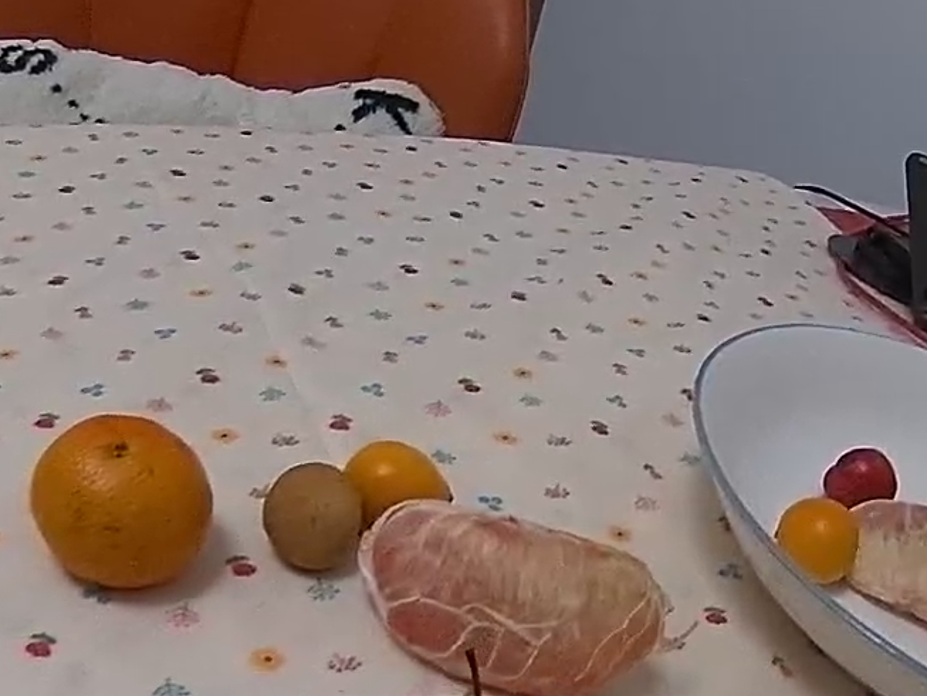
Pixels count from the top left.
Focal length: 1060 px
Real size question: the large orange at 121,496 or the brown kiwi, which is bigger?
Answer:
large orange
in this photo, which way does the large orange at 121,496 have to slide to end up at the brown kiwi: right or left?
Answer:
right
